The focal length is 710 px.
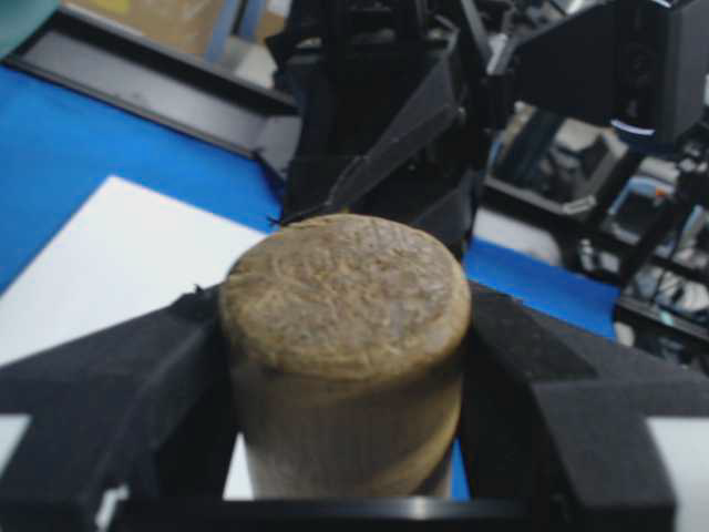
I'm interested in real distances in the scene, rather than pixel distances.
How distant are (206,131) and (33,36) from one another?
22.0 cm

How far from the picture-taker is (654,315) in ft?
2.41

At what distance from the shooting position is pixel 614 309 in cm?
73.1

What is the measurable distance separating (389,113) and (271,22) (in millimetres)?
3276

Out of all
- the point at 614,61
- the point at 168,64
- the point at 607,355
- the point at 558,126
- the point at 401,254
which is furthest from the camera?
the point at 558,126

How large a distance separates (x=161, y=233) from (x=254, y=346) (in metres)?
0.47

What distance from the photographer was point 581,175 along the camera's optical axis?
2824 mm

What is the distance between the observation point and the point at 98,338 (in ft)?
0.37

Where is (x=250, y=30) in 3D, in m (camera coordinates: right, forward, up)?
(-0.435, 3.332, 1.097)

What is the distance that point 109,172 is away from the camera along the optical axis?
60.1 cm

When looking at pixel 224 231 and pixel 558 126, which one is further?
pixel 558 126

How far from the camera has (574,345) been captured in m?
0.11

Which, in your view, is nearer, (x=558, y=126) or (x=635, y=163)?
(x=635, y=163)

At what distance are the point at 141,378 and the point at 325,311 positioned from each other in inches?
1.33

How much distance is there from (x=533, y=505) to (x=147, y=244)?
48.7cm

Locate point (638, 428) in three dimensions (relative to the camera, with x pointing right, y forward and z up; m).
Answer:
(0.035, 0.084, -0.020)

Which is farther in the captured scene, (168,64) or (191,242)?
(168,64)

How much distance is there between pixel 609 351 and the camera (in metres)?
0.11

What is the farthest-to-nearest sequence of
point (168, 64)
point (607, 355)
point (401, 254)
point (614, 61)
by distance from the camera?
point (168, 64)
point (614, 61)
point (401, 254)
point (607, 355)

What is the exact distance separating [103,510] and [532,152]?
1.82 meters

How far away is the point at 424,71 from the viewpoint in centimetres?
24.8

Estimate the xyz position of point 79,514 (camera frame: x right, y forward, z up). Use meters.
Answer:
(-0.031, 0.083, -0.030)

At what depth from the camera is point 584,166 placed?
287.6cm
